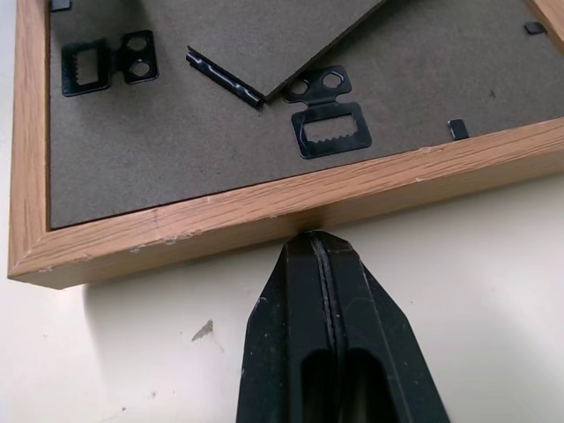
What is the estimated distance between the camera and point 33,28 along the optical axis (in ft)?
0.37

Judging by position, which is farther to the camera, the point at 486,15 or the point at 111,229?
the point at 486,15

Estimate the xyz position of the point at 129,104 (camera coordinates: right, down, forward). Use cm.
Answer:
(-4.2, -3.1, 9.9)

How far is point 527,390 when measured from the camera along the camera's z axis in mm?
91

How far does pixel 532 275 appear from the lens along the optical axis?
10.3 cm

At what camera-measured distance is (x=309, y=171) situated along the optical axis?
89mm

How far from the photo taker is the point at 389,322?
0.210 feet

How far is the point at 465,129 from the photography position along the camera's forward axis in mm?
95

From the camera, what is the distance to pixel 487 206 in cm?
11.3

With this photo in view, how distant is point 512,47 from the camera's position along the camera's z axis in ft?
0.36

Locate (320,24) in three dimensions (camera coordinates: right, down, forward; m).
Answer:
(0.013, -0.058, 0.107)

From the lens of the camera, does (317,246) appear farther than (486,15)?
No

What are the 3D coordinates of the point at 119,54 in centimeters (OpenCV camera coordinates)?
(-5.0, -5.0, 10.8)

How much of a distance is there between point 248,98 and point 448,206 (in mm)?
72

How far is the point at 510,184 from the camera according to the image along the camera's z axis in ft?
0.38

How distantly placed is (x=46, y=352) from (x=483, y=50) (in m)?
0.16

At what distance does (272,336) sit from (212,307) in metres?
0.04

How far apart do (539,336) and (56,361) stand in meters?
0.14

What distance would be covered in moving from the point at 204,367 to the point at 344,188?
6.1cm

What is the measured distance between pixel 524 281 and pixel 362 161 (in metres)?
0.06
